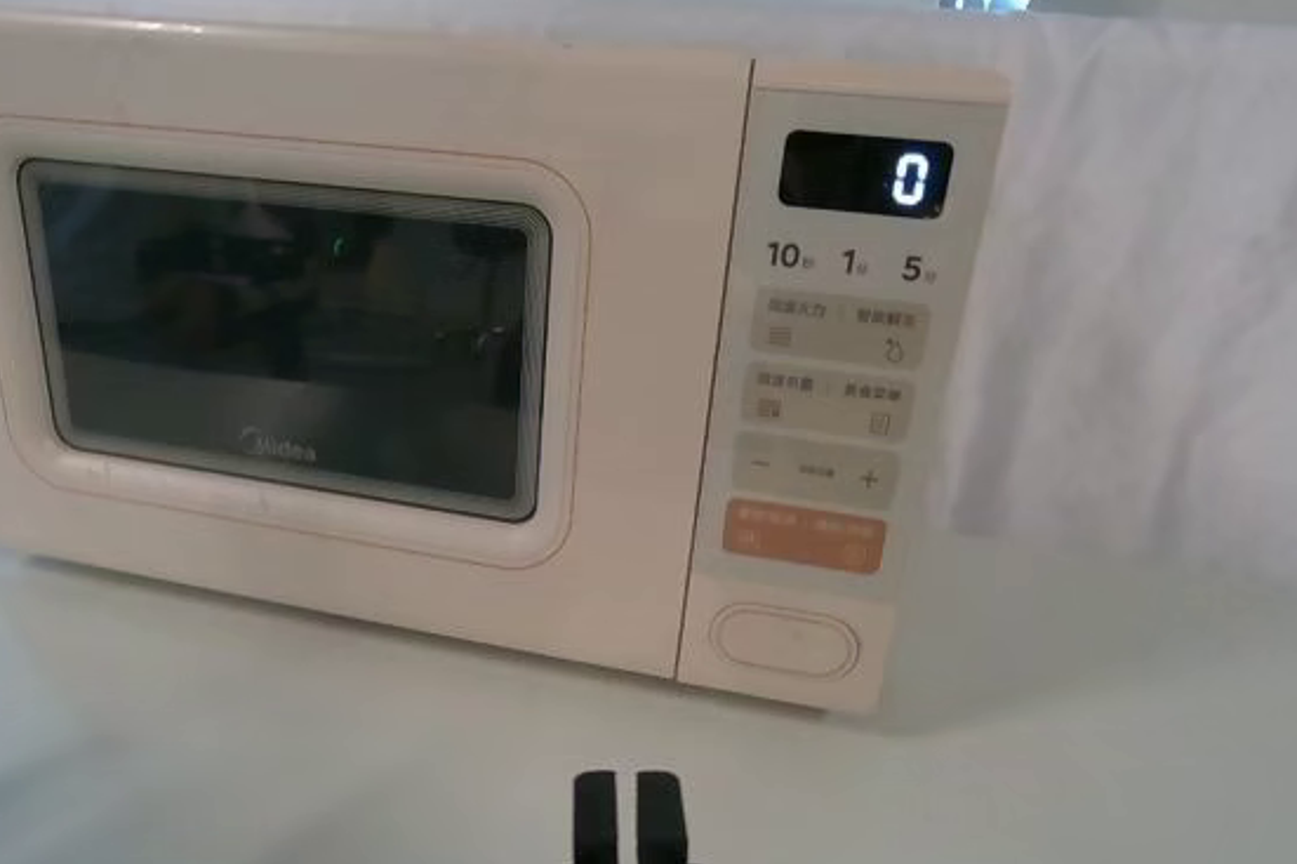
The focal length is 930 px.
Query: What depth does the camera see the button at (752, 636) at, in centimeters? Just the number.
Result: 36.6
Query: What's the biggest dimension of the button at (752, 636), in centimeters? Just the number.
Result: 5.7
